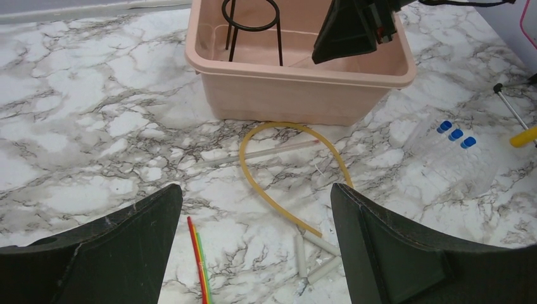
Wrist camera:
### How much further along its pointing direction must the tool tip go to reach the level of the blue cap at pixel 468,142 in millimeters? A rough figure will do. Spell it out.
One hundred seventy-nine millimetres.

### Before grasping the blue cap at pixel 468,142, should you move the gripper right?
Yes.

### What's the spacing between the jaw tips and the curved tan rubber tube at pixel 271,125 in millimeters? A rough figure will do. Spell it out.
Three hundred twelve millimetres.

